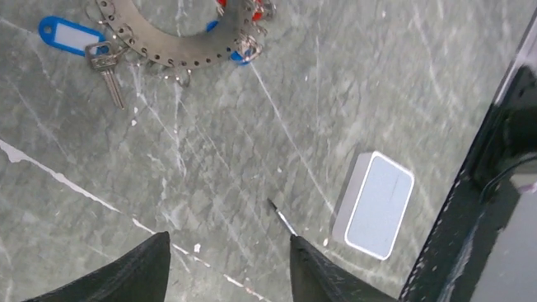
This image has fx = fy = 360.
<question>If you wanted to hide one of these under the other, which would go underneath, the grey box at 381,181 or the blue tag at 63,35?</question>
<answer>The blue tag.</answer>
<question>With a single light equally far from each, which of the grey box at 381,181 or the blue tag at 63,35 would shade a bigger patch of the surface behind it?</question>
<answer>The grey box.</answer>
